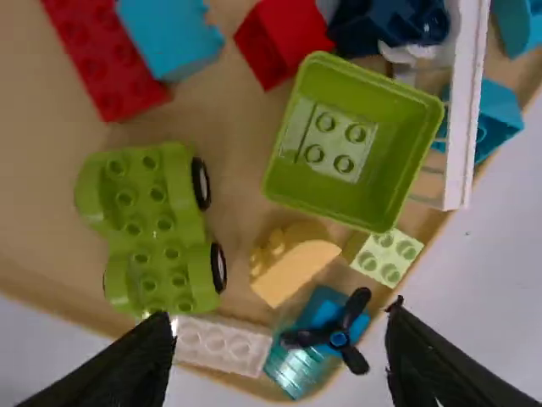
- With y measured upward from the image's bottom edge, which of the black propeller at 334,335 or the curved yellow block at 296,252 comes first when sorting by y ascending?
a: the curved yellow block b: the black propeller
- b: the black propeller
- With y measured downward from the top of the image, whose center has the lower y number, the black propeller at 334,335 or the curved yellow block at 296,252?
a: the curved yellow block b: the black propeller
- a: the curved yellow block
